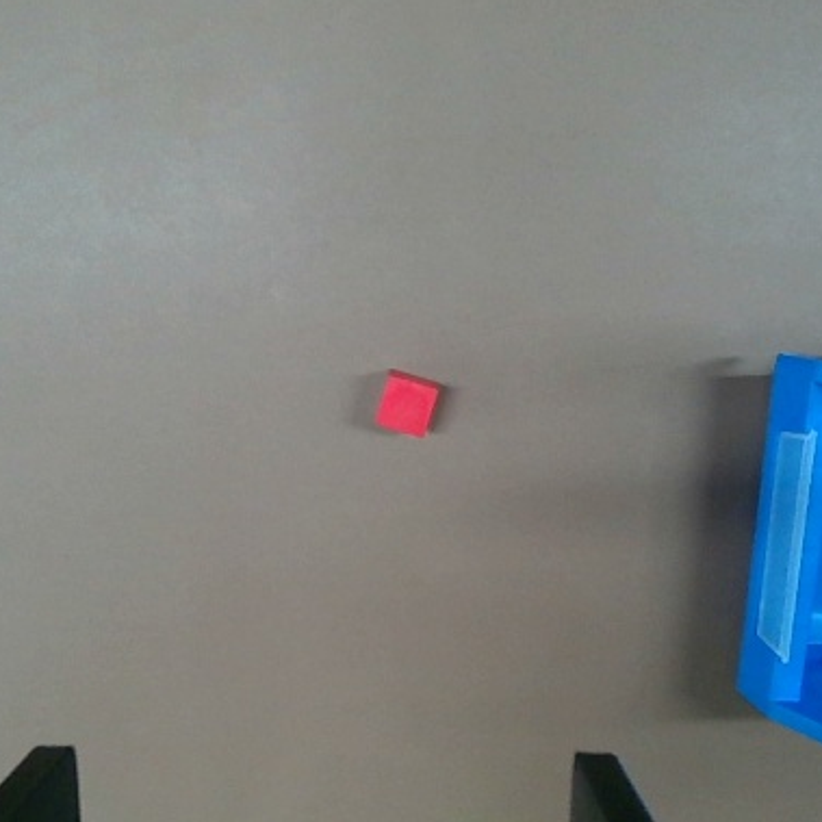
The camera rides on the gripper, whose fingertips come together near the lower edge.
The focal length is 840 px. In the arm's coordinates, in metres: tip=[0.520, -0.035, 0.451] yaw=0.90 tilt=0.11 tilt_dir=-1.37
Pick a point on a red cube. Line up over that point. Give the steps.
Red cube: pixel (406, 400)
Spot straight below the gripper: (403, 464)
Offset right in the image ≈ 0.004 m
Offset up in the image ≈ 0.048 m
Image right, in the arm's axes = (cos(yaw), sin(yaw)) = (cos(0.90), sin(0.90)) = (0.622, 0.783)
Image up, in the arm's axes = (-sin(yaw), cos(yaw)) = (-0.783, 0.622)
Move = offset right × image right + offset up × image up = 0.004 × (0.622, 0.783) + 0.048 × (-0.783, 0.622) = (-0.035, 0.033) m
Target = tip + move = (0.520, -0.035) + (-0.035, 0.033) = (0.485, -0.002) m
Distance to move = √((-0.035)² + 0.033²) = 0.048 m
Lined up to begin with (within 0.02 m)? 0.048 ≥ 0.02, so no
